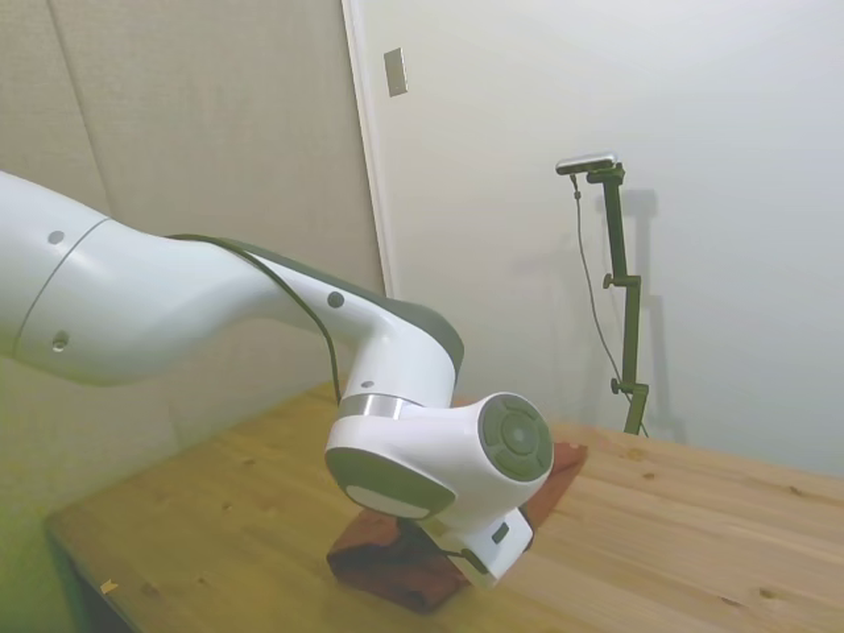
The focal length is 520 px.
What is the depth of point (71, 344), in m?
0.313
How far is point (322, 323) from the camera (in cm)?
45.5
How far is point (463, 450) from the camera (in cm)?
38.2
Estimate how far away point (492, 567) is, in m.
0.481
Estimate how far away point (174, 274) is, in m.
0.347
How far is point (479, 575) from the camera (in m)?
0.535
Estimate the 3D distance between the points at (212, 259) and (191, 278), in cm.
2.8
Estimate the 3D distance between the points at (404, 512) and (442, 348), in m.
0.139
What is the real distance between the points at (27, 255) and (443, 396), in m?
0.303
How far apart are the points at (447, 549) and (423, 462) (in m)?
0.221
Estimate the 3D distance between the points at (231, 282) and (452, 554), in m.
0.374
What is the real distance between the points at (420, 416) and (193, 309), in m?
0.181
